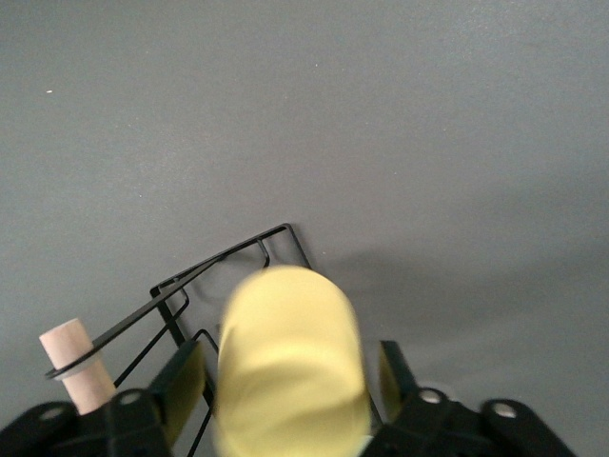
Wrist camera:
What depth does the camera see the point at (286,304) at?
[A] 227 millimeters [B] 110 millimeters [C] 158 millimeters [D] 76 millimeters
C
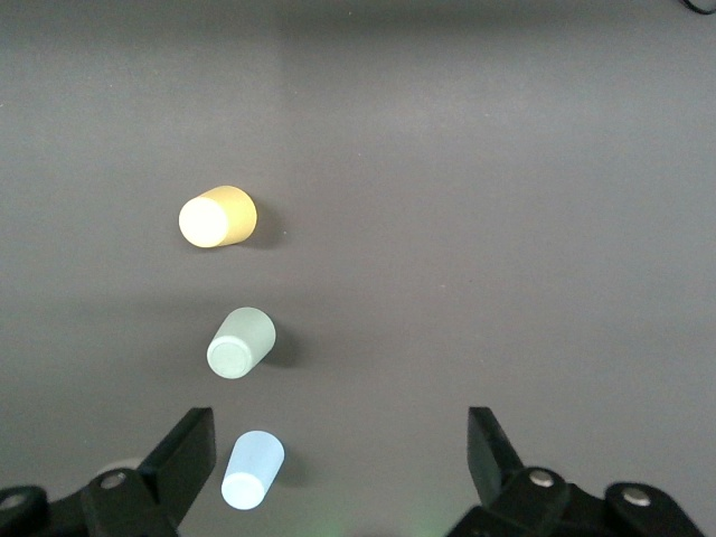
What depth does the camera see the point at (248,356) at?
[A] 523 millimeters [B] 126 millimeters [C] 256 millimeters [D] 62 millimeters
A
